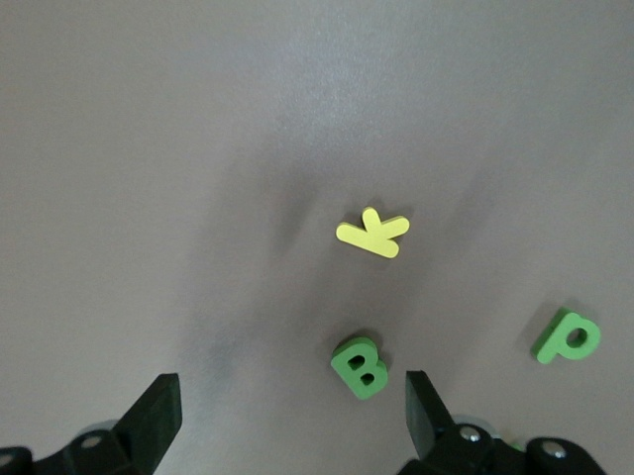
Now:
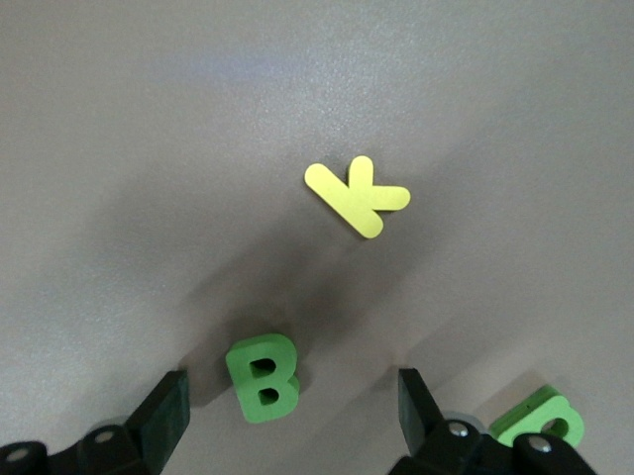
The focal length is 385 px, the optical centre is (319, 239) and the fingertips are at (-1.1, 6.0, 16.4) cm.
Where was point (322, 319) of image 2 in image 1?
[383, 318]
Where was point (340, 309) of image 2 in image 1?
[393, 307]
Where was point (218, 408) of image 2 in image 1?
[338, 396]
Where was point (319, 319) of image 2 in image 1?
[382, 318]
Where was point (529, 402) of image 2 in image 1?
[552, 324]
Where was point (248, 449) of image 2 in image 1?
[368, 417]
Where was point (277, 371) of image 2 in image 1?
[366, 361]
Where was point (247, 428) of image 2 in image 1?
[362, 404]
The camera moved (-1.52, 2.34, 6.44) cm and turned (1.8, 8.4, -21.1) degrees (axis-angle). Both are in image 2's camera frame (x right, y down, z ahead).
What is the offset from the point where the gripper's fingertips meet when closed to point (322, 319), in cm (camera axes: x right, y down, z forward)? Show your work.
Same point in image 1: (383, 318)
Lens distortion: small
Without the rotation = (383, 318) rotated by (-1.8, -8.4, 21.1) degrees = (293, 337)
Disparity in x = 293 − 322 = -29 px
Pixels from centre = 293 − 319 = -26 px
Depth = (focal length × move right − pixels from centre × move ahead) / disparity = (385 × (-1.52) − (-26) × 6.44) / (-29) = (-585.2 − (-167.44)) / (-29) = -417.76 / (-29) = 14.4 cm
Right of the camera = (x − centre x) × depth / focal length = (322 − 319) × 14.4 / 385 = 0.1 cm
Down from the camera = (y − centre y) × depth / focal length = (319 − 239) × 14.4 / 385 = 3.0 cm
From the fingertips = (right, down, depth) − fingertips = (0.1, 3.0, 14.4) − (-1.1, 6.0, 16.4) = (1.2, -3.0, -2.0) cm
If I closed now, would that point be between the fingertips? no
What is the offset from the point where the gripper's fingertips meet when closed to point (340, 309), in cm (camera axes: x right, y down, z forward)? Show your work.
Same point in image 1: (393, 307)
Lens distortion: small
Without the rotation = (393, 307) rotated by (-1.8, -8.4, 21.1) degrees = (306, 330)
Disparity in x = 306 − 340 = -34 px
Pixels from centre = 306 − 319 = -13 px
Depth = (focal length × move right − pixels from centre × move ahead) / disparity = (385 × (-1.52) − (-13) × 6.44) / (-34) = (-585.2 − (-83.72)) / (-34) = -501.48 / (-34) = 14.7 cm
Right of the camera = (x − centre x) × depth / focal length = (340 − 319) × 14.7 / 385 = 0.8 cm
Down from the camera = (y − centre y) × depth / focal length = (309 − 239) × 14.7 / 385 = 2.7 cm
From the fingertips = (right, down, depth) − fingertips = (0.8, 2.7, 14.7) − (-1.1, 6.0, 16.4) = (1.9, -3.3, -1.7) cm
If I closed now, would that point be between the fingertips? no
